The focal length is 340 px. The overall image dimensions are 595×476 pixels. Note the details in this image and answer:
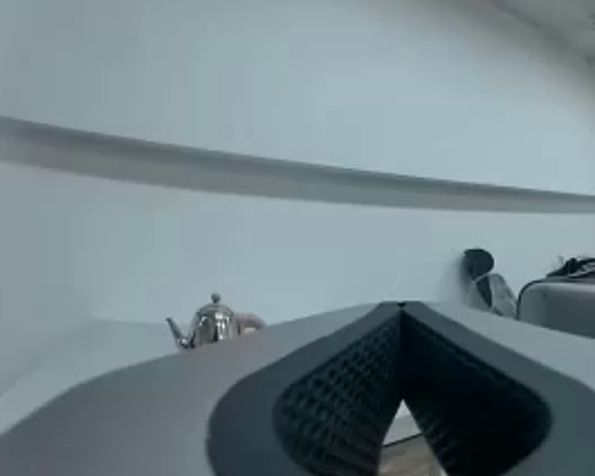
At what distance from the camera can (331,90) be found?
60.82 inches

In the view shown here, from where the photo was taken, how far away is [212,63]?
54.56 inches

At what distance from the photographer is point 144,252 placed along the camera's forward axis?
1.476m

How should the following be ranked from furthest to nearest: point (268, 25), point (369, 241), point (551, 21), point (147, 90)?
point (551, 21) > point (369, 241) > point (268, 25) > point (147, 90)

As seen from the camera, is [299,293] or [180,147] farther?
[299,293]

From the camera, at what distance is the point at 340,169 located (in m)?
1.565

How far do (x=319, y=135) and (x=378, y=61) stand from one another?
1.908 ft

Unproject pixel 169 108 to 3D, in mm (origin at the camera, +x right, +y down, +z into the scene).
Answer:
(-544, -497, 1346)

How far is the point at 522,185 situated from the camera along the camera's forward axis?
192.2 cm

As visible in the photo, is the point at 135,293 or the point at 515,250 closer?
the point at 135,293

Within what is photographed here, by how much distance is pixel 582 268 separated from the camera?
1.836 metres

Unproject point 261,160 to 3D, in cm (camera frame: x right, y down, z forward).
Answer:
(-16.6, -33.6, 151.5)

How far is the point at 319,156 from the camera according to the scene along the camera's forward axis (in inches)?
60.08

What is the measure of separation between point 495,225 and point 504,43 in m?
1.443

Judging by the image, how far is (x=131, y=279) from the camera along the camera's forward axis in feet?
4.806

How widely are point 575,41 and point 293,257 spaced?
3382mm

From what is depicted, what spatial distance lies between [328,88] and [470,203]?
115.9 cm

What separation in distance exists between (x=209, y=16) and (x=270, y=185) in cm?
83.6

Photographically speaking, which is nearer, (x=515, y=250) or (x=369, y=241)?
(x=369, y=241)

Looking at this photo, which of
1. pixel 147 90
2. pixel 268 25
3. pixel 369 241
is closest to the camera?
pixel 147 90

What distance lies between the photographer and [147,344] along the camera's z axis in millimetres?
1309

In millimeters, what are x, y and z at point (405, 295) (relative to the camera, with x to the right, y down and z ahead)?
(564, 327, 1817)

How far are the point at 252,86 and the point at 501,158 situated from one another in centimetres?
160.0
